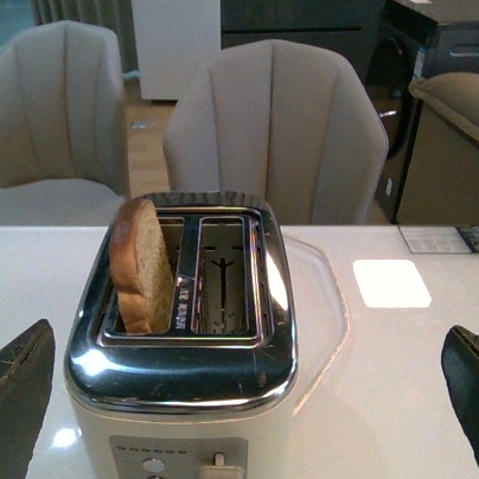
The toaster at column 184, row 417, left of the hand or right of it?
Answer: left
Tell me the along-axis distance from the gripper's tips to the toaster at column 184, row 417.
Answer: 0.105 metres
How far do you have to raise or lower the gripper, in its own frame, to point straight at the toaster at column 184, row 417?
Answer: down 0.157 metres
